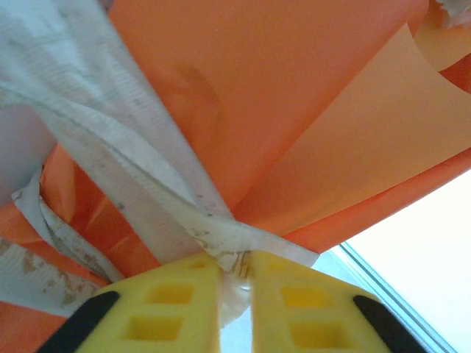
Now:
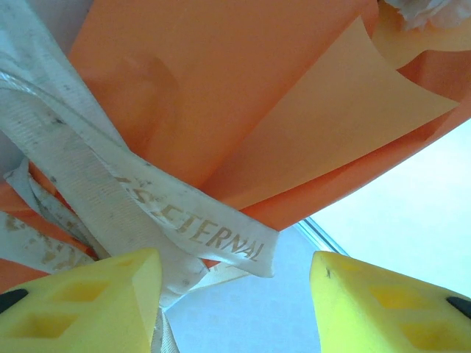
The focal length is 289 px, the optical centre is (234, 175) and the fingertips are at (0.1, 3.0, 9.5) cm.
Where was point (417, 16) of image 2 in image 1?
[464, 12]
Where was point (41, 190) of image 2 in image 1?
[54, 218]
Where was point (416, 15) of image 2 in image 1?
[463, 11]
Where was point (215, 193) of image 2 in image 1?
[251, 213]
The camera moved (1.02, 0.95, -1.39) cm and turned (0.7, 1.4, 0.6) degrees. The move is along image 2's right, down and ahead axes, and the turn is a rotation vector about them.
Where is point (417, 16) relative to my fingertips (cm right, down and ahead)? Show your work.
In image 1: (464, 12)
Lens distortion: small
Corrected for the turn = (464, 12) rotated by (-0.7, -1.4, -0.6) degrees = (450, 17)
Disparity in x = 450 - 417 = 33 px
Pixels from centre = 450 - 234 = 216 px
Depth = (focal length * move right - pixels from centre * move ahead) / disparity = (289 * 1.02 - 216 * (-1.39)) / 33 = (294.78 - (-300.24)) / 33 = 595.02 / 33 = 18.0 cm
Right of the camera ≈ 11.6 cm
Down from the camera ≈ -10.0 cm
Offset = (right, down, depth) - fingertips = (11.6, -10.0, 18.0) - (0.1, 3.0, 9.5) = (11.5, -13.0, 8.5) cm
Would closing now pinch that exact spot? no
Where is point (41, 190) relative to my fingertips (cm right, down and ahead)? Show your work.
In image 1: (54, 218)
Lens distortion: small
Corrected for the turn = (54, 218) rotated by (-0.7, -1.4, -0.6) degrees = (44, 224)
Disparity in y = 224 - 190 = 34 px
Pixels from centre = 224 - 175 = 49 px
Depth = (focal length * move down - pixels from centre * move ahead) / disparity = (289 * 0.95 - 49 * (-1.39)) / 34 = (274.55 - (-68.11)) / 34 = 342.66 / 34 = 10.1 cm
Right of the camera = (x - centre x) * depth / focal length = (41 - 234) * 10.1 / 289 = -6.7 cm
Down from the camera = (y - centre y) * depth / focal length = (190 - 175) * 10.1 / 289 = 0.5 cm
Offset = (right, down, depth) - fingertips = (-6.7, 0.5, 10.1) - (0.1, 3.0, 9.5) = (-6.8, -2.5, 0.6) cm
Would closing now pinch that exact spot? no
